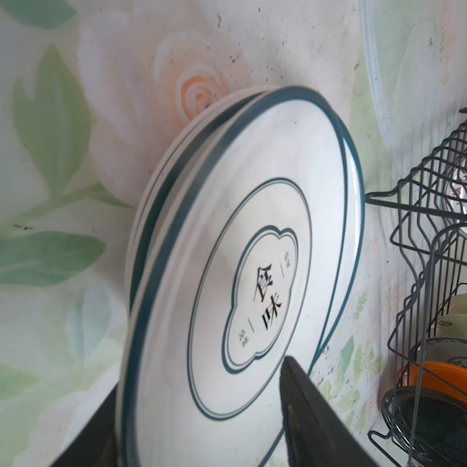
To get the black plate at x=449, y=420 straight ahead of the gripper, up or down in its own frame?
down
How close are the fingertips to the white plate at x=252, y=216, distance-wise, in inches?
2.5 in
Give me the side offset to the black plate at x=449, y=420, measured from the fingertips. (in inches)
11.7 in to the right
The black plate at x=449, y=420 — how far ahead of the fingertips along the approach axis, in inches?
5.0 in
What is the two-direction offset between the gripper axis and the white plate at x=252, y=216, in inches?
0.7 in to the right, 1.4 in up
